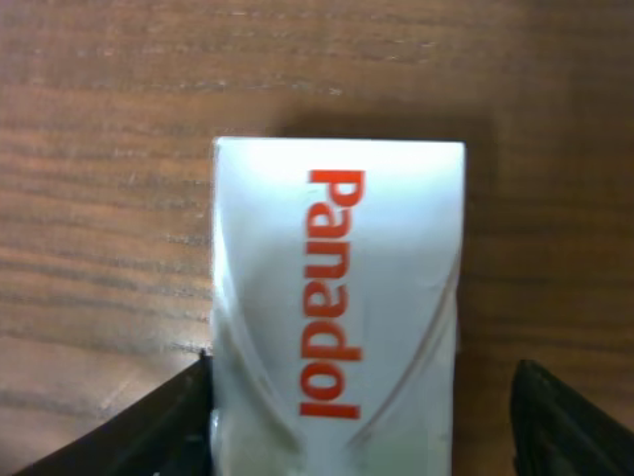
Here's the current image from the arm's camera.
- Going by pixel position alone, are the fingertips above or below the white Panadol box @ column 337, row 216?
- In the image, the fingertips are below the white Panadol box @ column 337, row 216.
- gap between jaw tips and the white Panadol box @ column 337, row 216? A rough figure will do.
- The gap is 4 centimetres.
